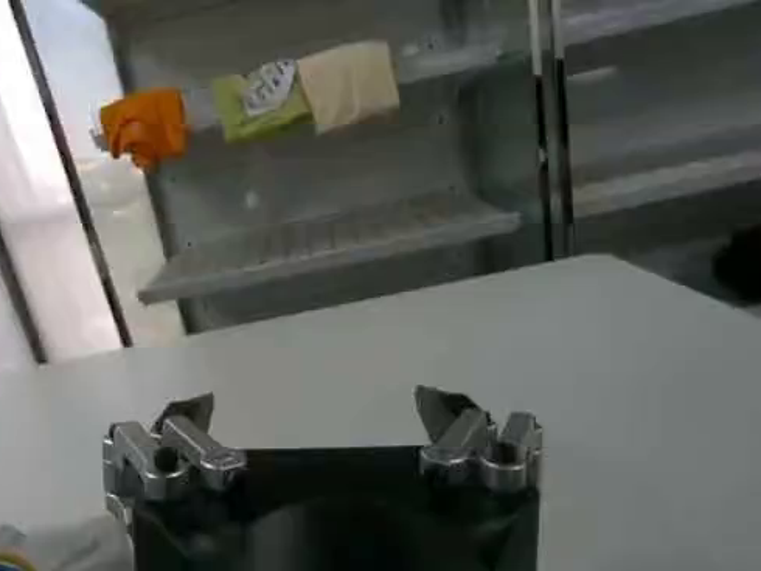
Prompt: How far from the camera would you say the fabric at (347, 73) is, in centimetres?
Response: 108.0 cm

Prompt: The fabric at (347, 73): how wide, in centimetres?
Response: 18.5 cm

